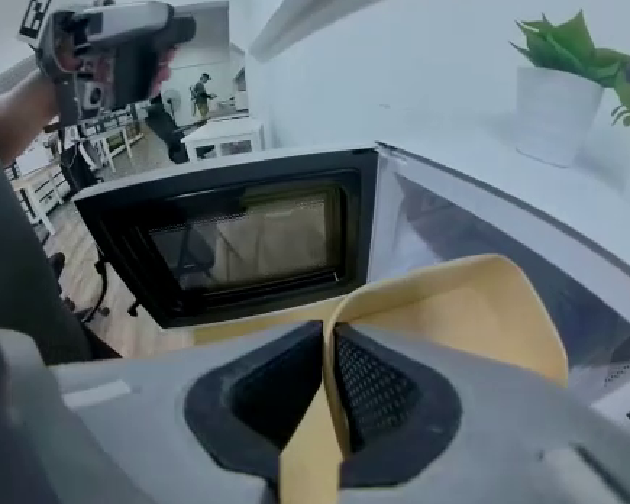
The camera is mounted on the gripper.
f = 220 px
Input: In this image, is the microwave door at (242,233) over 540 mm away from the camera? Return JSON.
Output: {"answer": false}
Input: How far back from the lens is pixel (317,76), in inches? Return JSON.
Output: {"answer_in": 34.9}
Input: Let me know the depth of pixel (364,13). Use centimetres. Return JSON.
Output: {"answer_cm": 45.4}
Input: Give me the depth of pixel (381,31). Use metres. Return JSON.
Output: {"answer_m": 0.437}
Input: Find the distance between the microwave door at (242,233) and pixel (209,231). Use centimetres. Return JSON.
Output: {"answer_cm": 3.9}
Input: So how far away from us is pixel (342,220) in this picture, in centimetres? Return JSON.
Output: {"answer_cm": 27.6}
